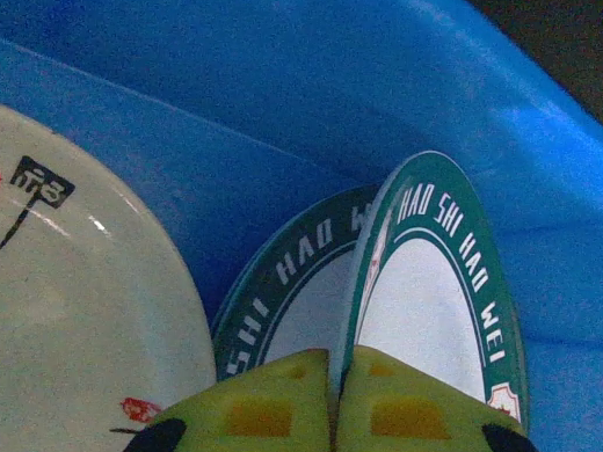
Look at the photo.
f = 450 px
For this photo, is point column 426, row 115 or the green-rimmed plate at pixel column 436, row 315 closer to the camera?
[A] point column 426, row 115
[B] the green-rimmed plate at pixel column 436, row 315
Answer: [A]
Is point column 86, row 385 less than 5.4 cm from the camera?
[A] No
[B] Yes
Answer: [A]
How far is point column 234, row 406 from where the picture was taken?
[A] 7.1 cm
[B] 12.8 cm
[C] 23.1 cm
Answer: [A]
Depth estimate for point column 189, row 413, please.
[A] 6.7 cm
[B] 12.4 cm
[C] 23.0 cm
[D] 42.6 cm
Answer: [A]
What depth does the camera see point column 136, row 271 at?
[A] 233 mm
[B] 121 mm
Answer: [B]
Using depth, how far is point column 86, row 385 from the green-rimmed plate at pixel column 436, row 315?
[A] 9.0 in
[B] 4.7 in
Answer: [B]
